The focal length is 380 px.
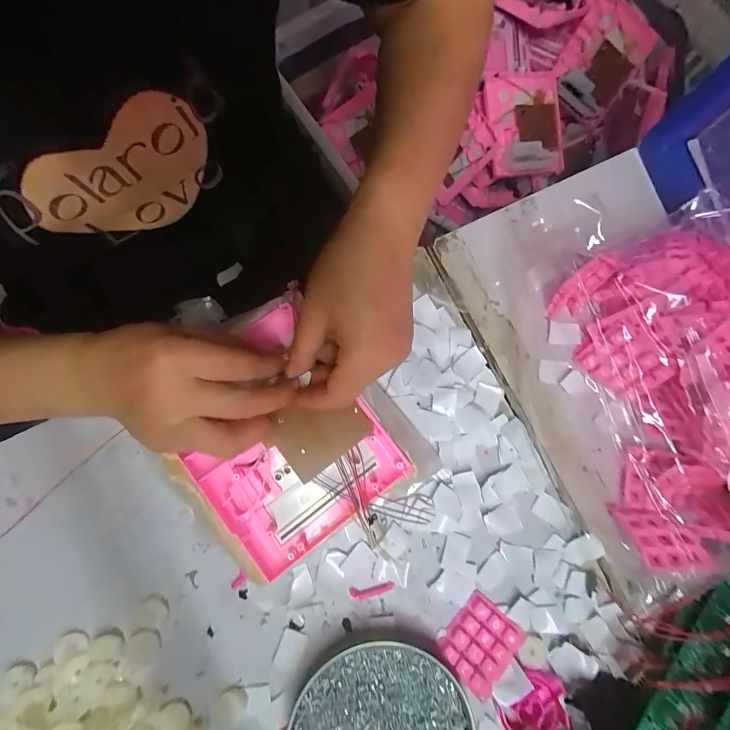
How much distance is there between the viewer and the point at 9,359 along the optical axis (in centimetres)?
23.8

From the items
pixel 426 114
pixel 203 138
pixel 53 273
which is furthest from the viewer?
pixel 53 273

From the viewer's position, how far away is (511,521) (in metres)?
0.328

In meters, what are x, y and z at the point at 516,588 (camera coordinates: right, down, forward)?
(0.127, 0.188, 0.321)

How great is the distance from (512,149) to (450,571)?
2.101 ft

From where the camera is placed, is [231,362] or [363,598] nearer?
[231,362]

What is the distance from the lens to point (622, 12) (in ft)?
2.143

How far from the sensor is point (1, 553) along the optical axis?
299 mm

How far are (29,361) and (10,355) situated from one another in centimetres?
1.2

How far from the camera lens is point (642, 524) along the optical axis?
299mm

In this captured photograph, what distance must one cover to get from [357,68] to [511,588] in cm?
86.1

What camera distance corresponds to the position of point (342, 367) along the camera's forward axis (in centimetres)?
23.3

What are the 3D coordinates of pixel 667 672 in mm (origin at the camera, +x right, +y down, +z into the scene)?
(224, 227, 282)

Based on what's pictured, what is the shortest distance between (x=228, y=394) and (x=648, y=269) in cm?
32.2

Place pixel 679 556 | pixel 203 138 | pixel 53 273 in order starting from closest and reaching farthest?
1. pixel 203 138
2. pixel 679 556
3. pixel 53 273

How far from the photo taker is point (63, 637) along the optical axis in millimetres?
294

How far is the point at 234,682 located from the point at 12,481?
24.2cm

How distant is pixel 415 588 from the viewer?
317 millimetres

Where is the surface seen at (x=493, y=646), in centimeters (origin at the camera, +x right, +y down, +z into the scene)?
(10.2, 22.3, 30.3)

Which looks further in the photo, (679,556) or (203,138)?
(679,556)

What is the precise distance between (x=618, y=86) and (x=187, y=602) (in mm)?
1004

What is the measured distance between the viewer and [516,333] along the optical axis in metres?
0.341

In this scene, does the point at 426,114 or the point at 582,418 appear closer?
the point at 426,114
